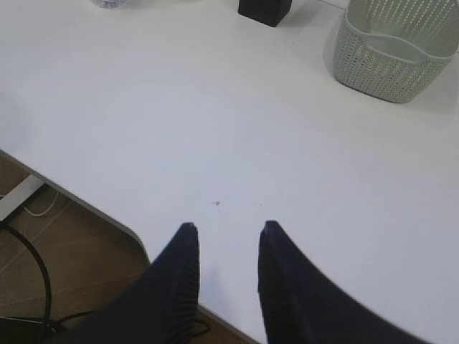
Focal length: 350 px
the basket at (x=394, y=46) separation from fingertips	417 mm
